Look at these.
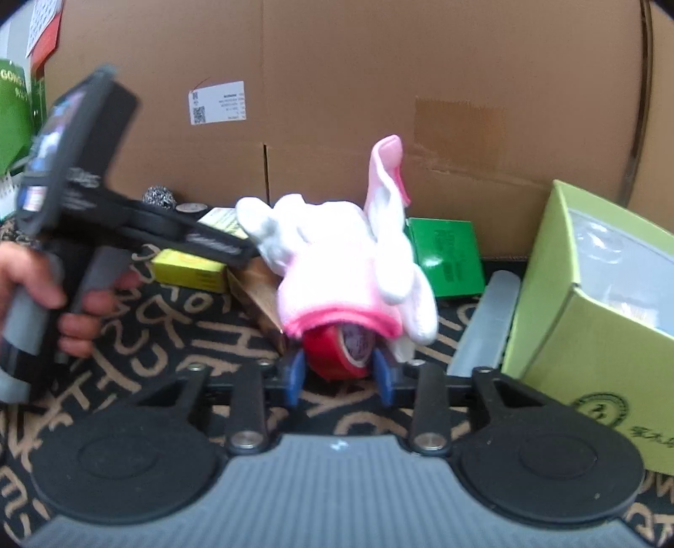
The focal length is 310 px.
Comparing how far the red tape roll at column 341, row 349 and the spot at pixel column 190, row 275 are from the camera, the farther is the spot at pixel column 190, row 275.
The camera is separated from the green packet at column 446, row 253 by 0.23 m.
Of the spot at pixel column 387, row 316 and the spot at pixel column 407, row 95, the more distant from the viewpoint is the spot at pixel column 407, row 95.
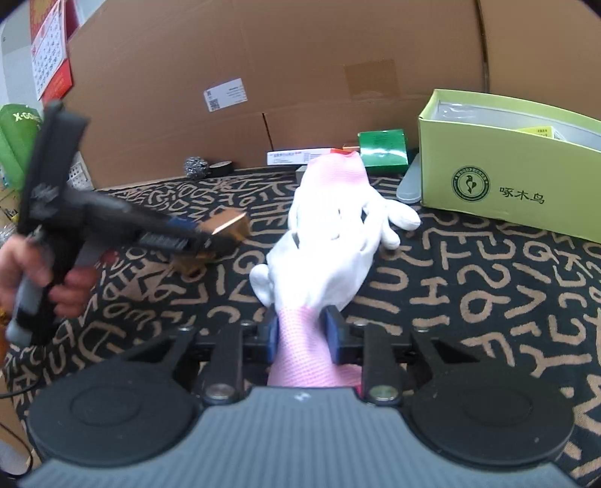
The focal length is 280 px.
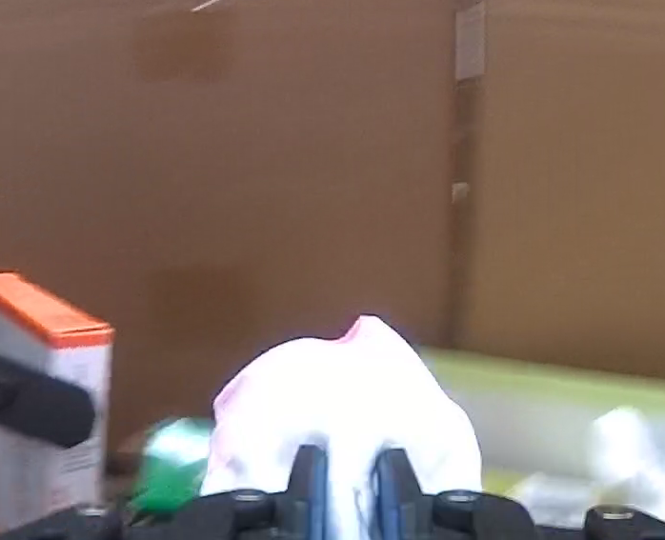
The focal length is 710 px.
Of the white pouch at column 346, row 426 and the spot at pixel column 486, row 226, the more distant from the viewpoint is the spot at pixel column 486, row 226.
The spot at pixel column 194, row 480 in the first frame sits 0.04 m from the camera.
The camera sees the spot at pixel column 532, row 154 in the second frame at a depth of 0.16 m.
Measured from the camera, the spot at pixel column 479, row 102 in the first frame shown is 0.20 m away.
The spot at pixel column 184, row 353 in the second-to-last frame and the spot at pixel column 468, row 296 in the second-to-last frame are 0.17 m apart.
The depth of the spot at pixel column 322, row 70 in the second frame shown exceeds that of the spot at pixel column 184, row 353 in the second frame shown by 0.27 m.
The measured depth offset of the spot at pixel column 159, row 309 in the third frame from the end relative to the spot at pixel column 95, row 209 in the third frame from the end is 0.08 m.
